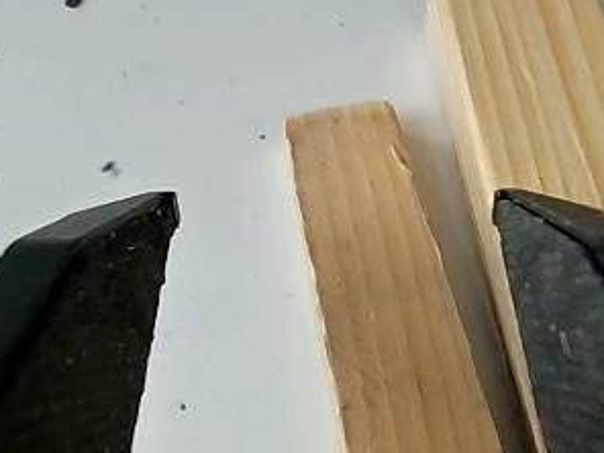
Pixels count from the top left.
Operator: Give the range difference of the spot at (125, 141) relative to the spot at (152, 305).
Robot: The additional distance from the camera to the spot at (125, 141), beyond the spot at (152, 305), is 4.3 cm.
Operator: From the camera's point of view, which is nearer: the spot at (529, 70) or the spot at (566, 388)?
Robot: Comparing how far the spot at (529, 70) and the spot at (566, 388) are from the camera, the nearer is the spot at (566, 388).
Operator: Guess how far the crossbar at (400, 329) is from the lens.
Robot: From the lens, the crossbar at (400, 329) is about 11.3 cm away.
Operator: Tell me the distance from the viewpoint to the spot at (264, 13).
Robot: The spot at (264, 13) lies at roughly 15.3 cm from the camera.
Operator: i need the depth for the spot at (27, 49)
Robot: Along the camera's viewing axis, the spot at (27, 49) is 14.8 cm out.
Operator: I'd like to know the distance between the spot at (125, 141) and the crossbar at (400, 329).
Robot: Measured point to point, the spot at (125, 141) and the crossbar at (400, 329) are 7.1 cm apart.
